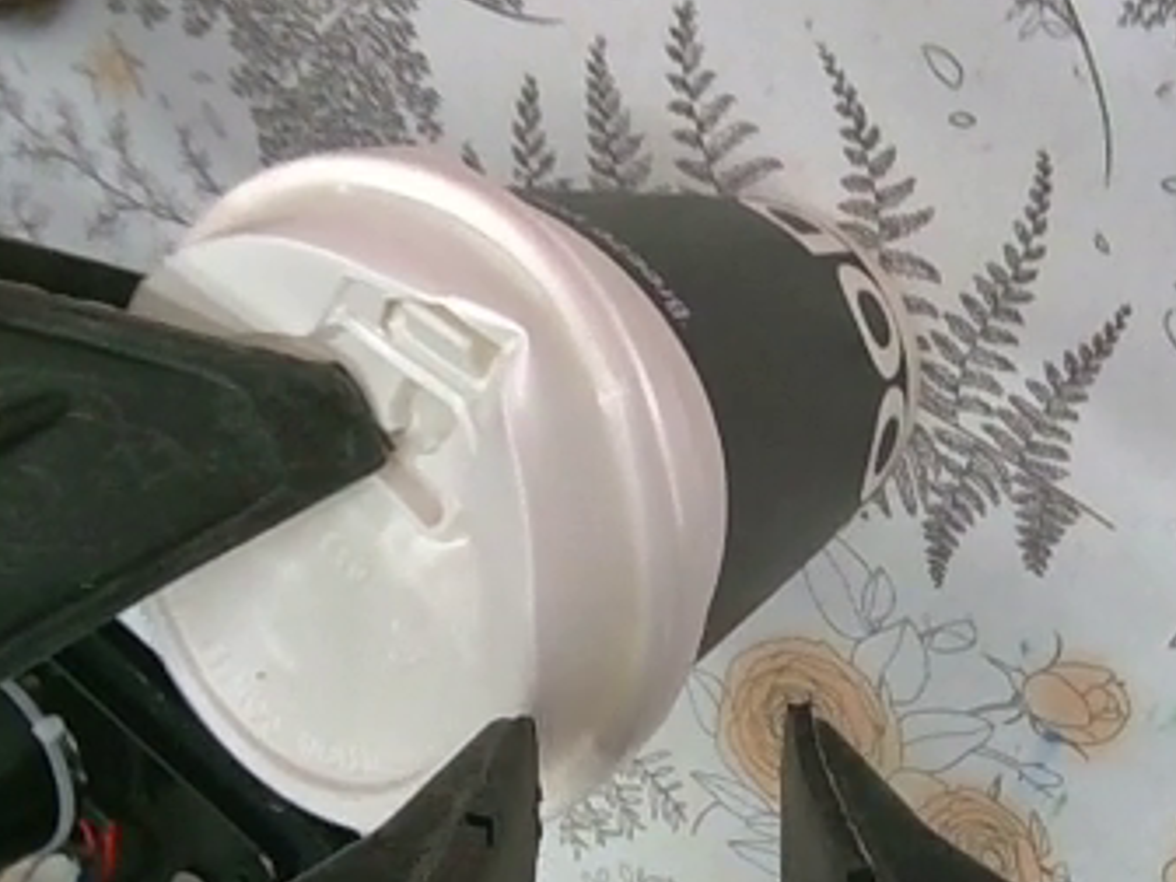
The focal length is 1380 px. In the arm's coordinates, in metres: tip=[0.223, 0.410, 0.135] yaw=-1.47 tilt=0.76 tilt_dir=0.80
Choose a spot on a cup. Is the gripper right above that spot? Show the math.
Cup: at (642, 393)
Going straight down, the gripper lands at: (1013, 507)
Gap right in the picture: about -0.007 m
Gap up in the picture: about 0.037 m
Picture right, in the arm's axes = (cos(yaw), sin(yaw)) = (cos(-1.47), sin(-1.47)) = (0.101, -0.995)
Picture up, in the arm's axes = (-sin(yaw), cos(yaw)) = (0.995, 0.101)
Move = gap right * picture right + gap up * picture up = -0.007 * (0.101, -0.995) + 0.037 * (0.995, 0.101) = (0.036, 0.011) m
Goal = tip + move = (0.223, 0.410) + (0.036, 0.011) = (0.259, 0.421) m
Length of the move = sqrt(0.036^2 + 0.011^2) = 0.038 m
Lined up (within 0.02 m)? 0.038 >= 0.02, so no
